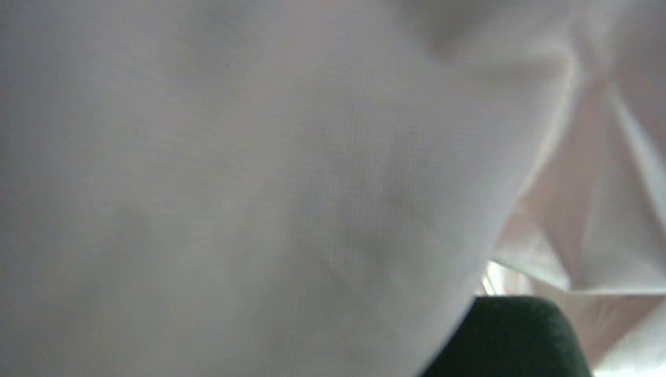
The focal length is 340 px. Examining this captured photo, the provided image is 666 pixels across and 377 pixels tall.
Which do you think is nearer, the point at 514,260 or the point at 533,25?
the point at 533,25

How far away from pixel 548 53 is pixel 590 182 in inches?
2.56

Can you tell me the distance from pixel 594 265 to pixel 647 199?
3.8 centimetres

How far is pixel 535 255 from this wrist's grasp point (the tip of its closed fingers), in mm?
103

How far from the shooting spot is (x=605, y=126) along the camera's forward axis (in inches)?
6.12

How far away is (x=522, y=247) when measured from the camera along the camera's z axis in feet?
0.534

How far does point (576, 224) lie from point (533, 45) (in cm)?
8.6

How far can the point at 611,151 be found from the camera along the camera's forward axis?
157 mm

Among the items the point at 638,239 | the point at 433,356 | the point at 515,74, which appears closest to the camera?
the point at 433,356

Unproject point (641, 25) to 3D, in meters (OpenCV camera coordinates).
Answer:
(0.132, -0.071, 0.146)

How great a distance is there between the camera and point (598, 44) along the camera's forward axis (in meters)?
0.148

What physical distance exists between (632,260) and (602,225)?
2.0 cm

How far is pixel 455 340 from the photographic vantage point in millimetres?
31

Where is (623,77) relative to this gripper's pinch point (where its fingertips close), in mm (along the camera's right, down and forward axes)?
(135, -70, 2)

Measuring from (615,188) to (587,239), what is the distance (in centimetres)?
2.7

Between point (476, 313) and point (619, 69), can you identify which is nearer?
point (476, 313)

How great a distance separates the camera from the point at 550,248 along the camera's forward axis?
0.533 feet

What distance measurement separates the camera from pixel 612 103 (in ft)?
0.504

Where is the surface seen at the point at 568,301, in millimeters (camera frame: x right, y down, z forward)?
(120, 57, 173)

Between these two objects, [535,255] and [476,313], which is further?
[535,255]

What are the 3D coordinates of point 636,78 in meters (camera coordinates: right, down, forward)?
(0.135, -0.050, 0.150)

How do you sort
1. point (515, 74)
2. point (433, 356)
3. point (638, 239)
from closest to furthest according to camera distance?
point (433, 356), point (515, 74), point (638, 239)

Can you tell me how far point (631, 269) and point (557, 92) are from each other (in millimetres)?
91

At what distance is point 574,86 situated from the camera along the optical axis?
15.1cm

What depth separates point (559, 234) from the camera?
163 millimetres
